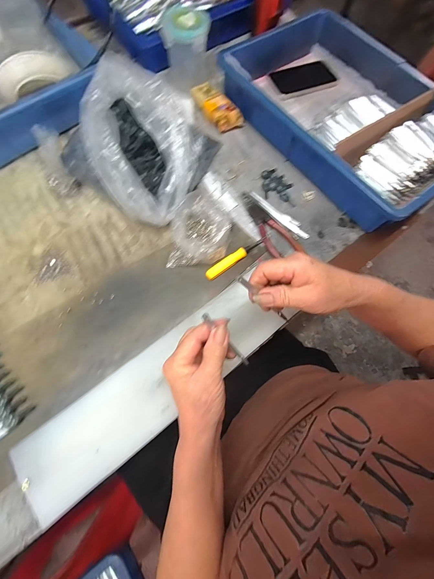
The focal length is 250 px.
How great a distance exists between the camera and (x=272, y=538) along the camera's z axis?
20.4 centimetres

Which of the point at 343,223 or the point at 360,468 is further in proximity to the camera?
the point at 343,223

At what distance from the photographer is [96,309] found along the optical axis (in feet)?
1.20

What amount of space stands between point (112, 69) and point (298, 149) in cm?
30.9

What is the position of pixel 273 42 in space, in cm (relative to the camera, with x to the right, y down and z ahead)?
(10.9, -48.0, 49.5)

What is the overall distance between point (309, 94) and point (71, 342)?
0.64 meters

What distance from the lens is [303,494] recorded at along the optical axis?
0.22m

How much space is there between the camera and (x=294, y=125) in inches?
15.99

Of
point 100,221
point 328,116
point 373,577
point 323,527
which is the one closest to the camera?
point 373,577

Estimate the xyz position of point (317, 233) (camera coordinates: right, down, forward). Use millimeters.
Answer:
(168, -94, 428)

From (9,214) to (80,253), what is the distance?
0.14 metres

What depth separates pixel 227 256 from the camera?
1.279 feet

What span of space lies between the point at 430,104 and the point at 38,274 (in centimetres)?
71.6

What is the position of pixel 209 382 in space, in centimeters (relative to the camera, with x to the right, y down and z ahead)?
(-0.7, 8.7, 23.7)

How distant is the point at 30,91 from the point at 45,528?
23.04 inches

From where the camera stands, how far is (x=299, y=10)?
1.78 meters

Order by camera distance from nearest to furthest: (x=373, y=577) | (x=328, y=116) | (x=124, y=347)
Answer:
(x=373, y=577) < (x=124, y=347) < (x=328, y=116)

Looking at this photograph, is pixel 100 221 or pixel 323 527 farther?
pixel 100 221

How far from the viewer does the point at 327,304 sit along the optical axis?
25.0cm

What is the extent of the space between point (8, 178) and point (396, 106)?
2.381 ft

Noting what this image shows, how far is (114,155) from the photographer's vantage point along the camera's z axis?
1.205ft

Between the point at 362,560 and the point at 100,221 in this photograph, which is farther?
the point at 100,221

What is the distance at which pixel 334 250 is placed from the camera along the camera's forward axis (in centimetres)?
41.7
